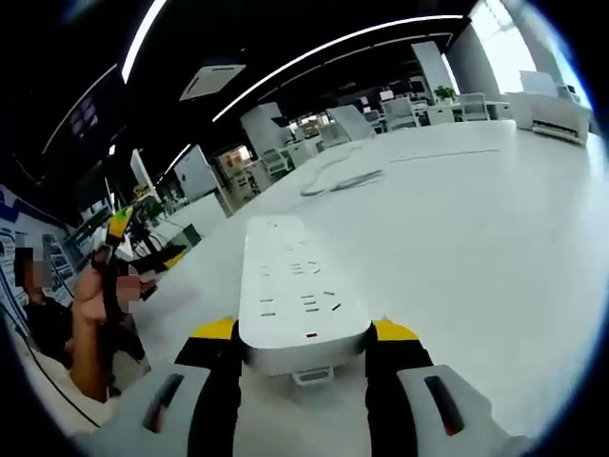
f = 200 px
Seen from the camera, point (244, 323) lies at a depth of nine centimetres.
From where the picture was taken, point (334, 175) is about fifty-three centimetres away.
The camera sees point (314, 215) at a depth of thirty-four centimetres.
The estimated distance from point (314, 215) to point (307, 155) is three hundred thirty-seven centimetres.
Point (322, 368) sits nine centimetres from the camera.
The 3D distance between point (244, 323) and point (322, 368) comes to five centimetres.
